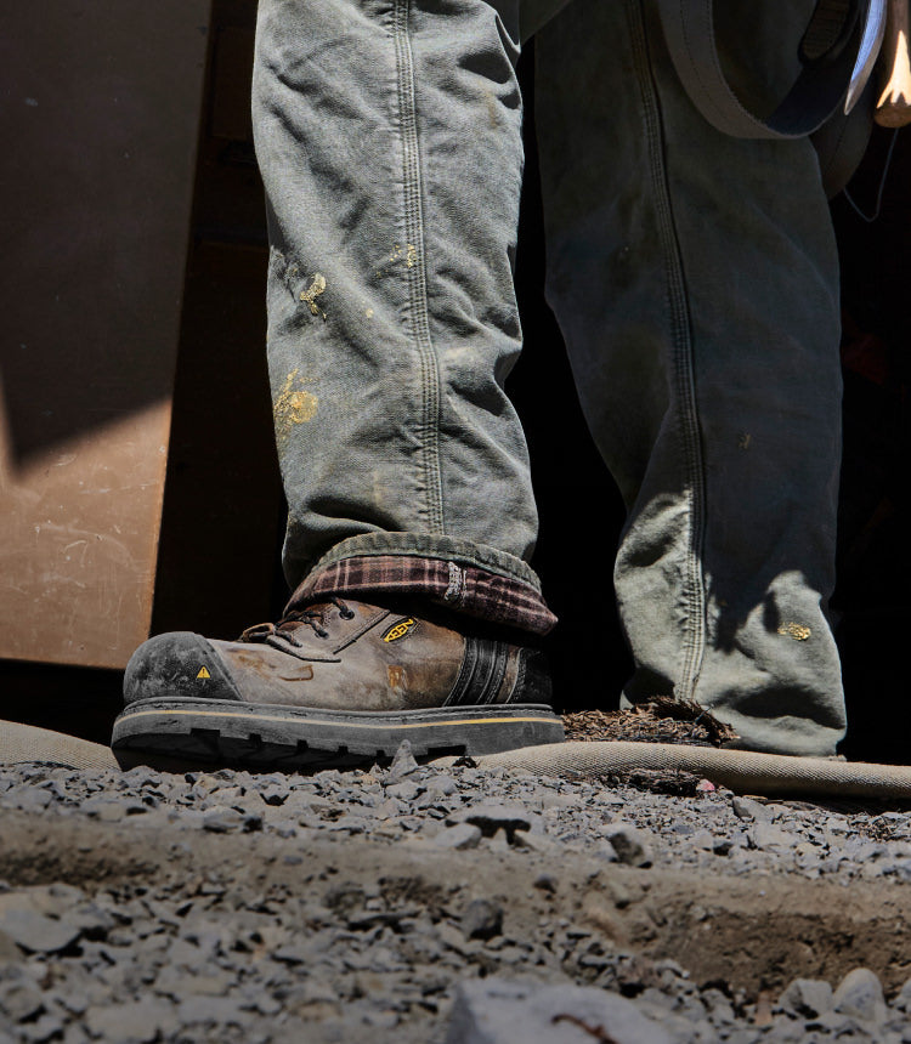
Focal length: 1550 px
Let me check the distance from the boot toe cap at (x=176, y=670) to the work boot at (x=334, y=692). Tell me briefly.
That's roughly 4.4 in.

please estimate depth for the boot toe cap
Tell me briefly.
Looks like 42.2 in.

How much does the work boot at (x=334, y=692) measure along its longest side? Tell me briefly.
Probably 11.9 in.

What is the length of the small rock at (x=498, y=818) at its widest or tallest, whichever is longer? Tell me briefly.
About 2.1 in, I think.

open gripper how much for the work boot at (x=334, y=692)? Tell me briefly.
4.6 in, roughly.

